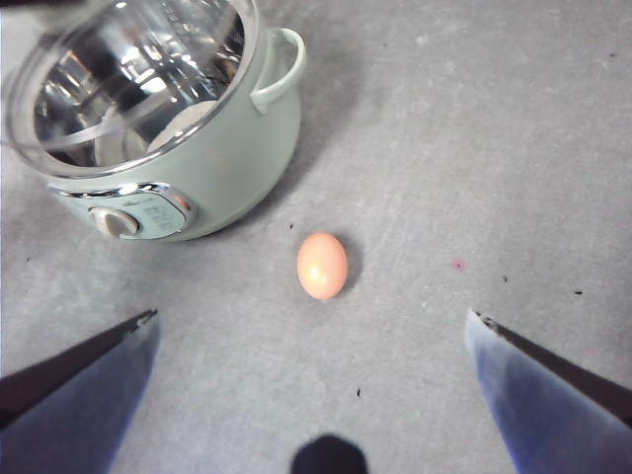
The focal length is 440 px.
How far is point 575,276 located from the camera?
35.0cm

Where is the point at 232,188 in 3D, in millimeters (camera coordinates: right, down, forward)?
(-79, -41, 386)

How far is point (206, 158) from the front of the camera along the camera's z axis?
13.75 inches

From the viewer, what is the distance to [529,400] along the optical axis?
10.3cm

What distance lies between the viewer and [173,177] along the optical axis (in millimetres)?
346

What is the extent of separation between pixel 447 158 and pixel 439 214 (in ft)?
0.20

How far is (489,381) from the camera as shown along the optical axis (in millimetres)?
120

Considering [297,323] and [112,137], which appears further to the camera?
[112,137]

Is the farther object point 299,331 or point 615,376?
point 299,331

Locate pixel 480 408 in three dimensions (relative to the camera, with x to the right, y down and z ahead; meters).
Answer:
(0.114, 0.126, 0.326)

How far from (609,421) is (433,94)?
42.2 centimetres

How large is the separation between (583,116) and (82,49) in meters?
0.47

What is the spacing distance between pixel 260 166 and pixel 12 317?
0.31m

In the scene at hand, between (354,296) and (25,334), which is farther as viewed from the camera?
(25,334)

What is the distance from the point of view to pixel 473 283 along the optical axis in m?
0.37

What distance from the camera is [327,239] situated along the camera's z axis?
0.38 meters

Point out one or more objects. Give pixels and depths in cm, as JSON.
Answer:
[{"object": "egg", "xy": [323, 265], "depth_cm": 36.7}, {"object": "pot", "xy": [198, 168], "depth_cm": 35.1}, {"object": "lifted lid", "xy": [129, 69], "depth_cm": 45.4}]

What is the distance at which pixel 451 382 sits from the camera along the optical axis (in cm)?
33.8
